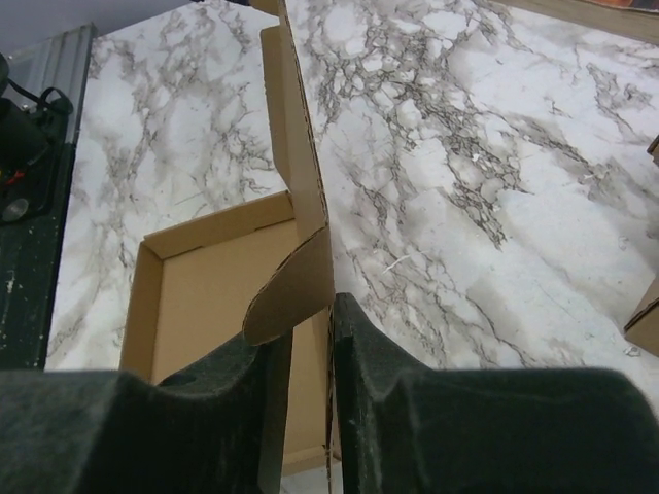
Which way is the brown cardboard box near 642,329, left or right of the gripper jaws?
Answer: Right
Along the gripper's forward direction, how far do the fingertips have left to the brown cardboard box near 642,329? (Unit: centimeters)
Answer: Approx. 2.9cm
